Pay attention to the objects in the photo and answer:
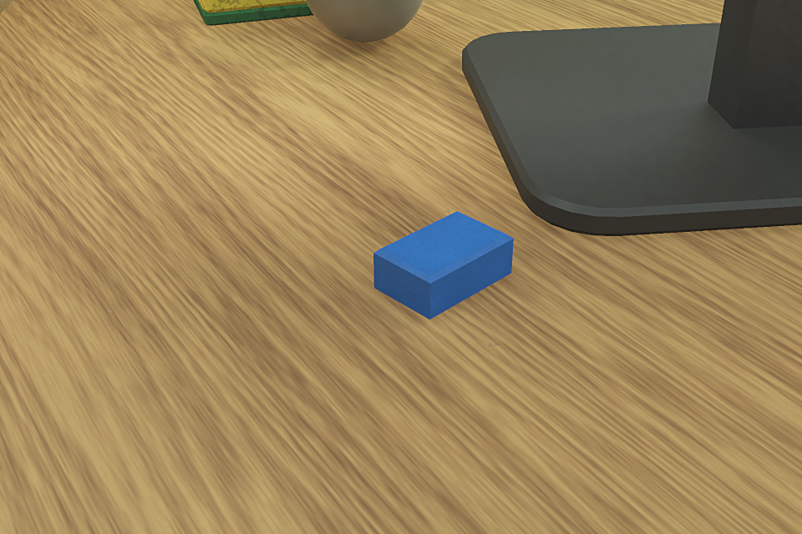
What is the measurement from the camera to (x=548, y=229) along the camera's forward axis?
321 millimetres

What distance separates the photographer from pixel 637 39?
17.42 inches

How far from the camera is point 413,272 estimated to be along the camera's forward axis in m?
0.275

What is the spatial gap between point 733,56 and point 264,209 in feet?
0.567

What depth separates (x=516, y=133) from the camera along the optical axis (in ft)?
1.177

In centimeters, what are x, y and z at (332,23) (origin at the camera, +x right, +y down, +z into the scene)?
(-3.1, -10.8, 45.1)

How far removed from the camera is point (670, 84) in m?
0.398

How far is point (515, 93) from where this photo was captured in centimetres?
39.0

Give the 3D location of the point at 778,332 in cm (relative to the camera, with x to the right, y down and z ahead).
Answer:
(10.1, 1.8, 27.3)

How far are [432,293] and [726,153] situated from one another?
0.435ft

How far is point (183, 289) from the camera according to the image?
292 mm

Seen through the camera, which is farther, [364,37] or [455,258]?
[364,37]

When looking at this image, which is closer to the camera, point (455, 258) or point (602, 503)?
point (602, 503)

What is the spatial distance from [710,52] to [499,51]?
0.089 metres

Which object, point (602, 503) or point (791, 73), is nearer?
point (602, 503)

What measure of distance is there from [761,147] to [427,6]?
220mm

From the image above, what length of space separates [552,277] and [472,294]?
0.088 feet

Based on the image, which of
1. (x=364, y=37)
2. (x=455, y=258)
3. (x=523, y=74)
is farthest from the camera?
(x=364, y=37)

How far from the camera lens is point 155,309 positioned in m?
0.283

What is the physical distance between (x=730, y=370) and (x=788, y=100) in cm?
14.1

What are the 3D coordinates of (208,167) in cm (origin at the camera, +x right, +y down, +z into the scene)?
(-6.8, -3.5, 36.0)

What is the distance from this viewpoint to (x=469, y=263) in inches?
11.01

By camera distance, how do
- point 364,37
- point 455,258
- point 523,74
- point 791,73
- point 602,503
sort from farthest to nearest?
1. point 364,37
2. point 523,74
3. point 791,73
4. point 455,258
5. point 602,503
